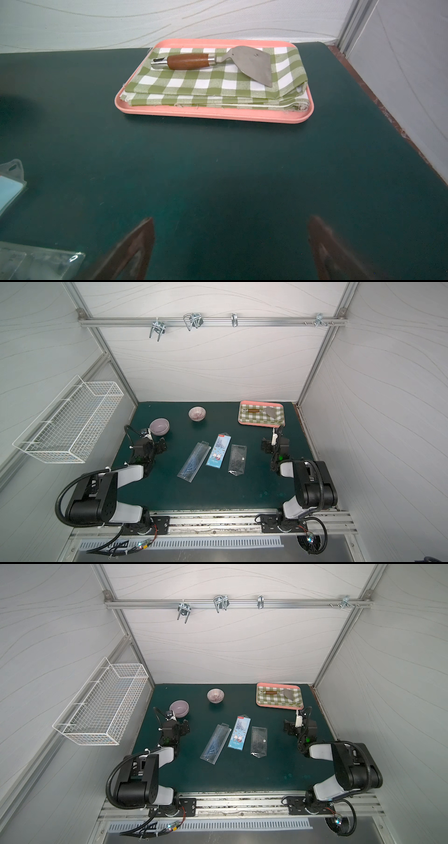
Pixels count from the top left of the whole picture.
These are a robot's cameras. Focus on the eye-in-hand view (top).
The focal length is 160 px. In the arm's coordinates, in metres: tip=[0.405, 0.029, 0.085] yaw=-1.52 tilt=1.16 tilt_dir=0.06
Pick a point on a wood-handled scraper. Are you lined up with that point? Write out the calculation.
Wood-handled scraper: at (218, 61)
Going straight down, the gripper lands at: (231, 245)
Error right in the image ~ -0.026 m
Error up in the image ~ 0.271 m
Image right, in the arm's axes = (cos(yaw), sin(yaw)) = (cos(-1.52), sin(-1.52)) = (0.051, -0.999)
Image up, in the arm's axes = (-sin(yaw), cos(yaw)) = (0.999, 0.051)
Move = error right * image right + error up * image up = -0.026 * (0.051, -0.999) + 0.271 * (0.999, 0.051) = (0.269, 0.040) m
Goal = tip + move = (0.405, 0.029) + (0.269, 0.040) = (0.674, 0.069) m
Distance to move = sqrt(0.269**2 + 0.040**2) = 0.272 m
Lined up (within 0.02 m)? 0.272 >= 0.02, so no
